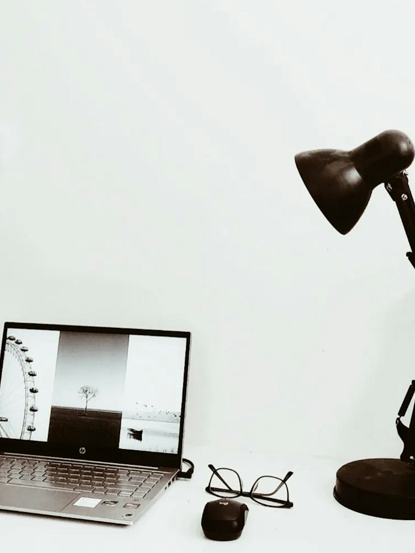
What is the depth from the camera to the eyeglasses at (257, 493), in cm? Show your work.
Edges: (207, 483), (289, 490)
True size across the view: about 11.8 cm
Size in pixels = sqrt((289 - 207)^2 + (490 - 483)^2) = 82 px
Focal length: about 740 px
Depth = focal length * true size / size in pixels = 740 * 11.8 / 82 = 106.5 cm
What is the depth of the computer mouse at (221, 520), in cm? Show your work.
Edges: (201, 520), (246, 520)
True size across the view: about 5.5 cm
Size in pixels = 246 - 201 = 45 px
Depth = focal length * true size / size in pixels = 740 * 5.5 / 45 = 90.4 cm
